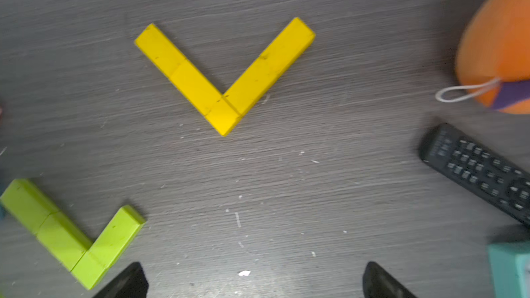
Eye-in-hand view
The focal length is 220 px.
Which way is the short matte lime-green brick at (25, 202) from the gripper, left or right?

left

Need the left-right offset of the small lime green block at (63, 239) wrt the fingertips.

22.8 centimeters left

Along the approach axis only, how far from the fingertips to the short matte lime-green brick at (25, 202)?

14.3 centimeters

